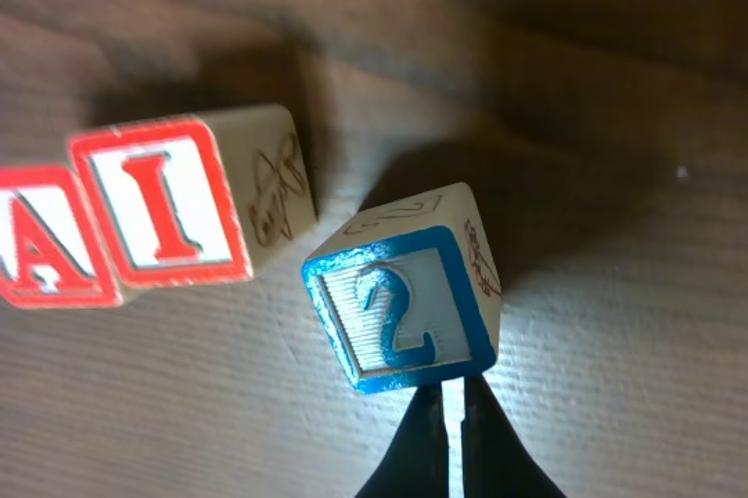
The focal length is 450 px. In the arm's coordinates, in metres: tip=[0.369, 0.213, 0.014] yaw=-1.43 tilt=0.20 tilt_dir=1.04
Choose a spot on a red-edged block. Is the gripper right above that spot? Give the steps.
Red-edged block: at (57, 274)
Going straight down, the gripper lands at: (453, 353)
Offset right in the picture ≈ -0.077 m
Offset up in the picture ≈ 0.029 m
Picture right, in the arm's axes = (cos(yaw), sin(yaw)) = (cos(-1.43), sin(-1.43)) = (0.140, -0.990)
Picture up, in the arm's axes = (-sin(yaw), cos(yaw)) = (0.990, 0.140)
Move = offset right × picture right + offset up × picture up = -0.077 × (0.140, -0.990) + 0.029 × (0.990, 0.140) = (0.018, 0.080) m
Target = tip + move = (0.369, 0.213) + (0.018, 0.080) = (0.387, 0.293) m
Distance to move = √(0.018² + 0.080²) = 0.082 m
Lined up (within 0.02 m)? 0.082 ≥ 0.02, so no
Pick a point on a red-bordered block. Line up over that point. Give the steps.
Red-bordered block: at (148, 163)
Going straight down, the gripper lands at: (453, 353)
Offset right in the picture ≈ -0.049 m
Offset up in the picture ≈ 0.052 m
Picture right, in the arm's axes = (cos(yaw), sin(yaw)) = (cos(-1.43), sin(-1.43)) = (0.140, -0.990)
Picture up, in the arm's axes = (-sin(yaw), cos(yaw)) = (0.990, 0.140)
Move = offset right × picture right + offset up × picture up = -0.049 × (0.140, -0.990) + 0.052 × (0.990, 0.140) = (0.045, 0.056) m
Target = tip + move = (0.369, 0.213) + (0.045, 0.056) = (0.414, 0.269) m
Distance to move = √(0.045² + 0.056²) = 0.072 m
Lined up to begin with (within 0.02 m)? 0.072 ≥ 0.02, so no
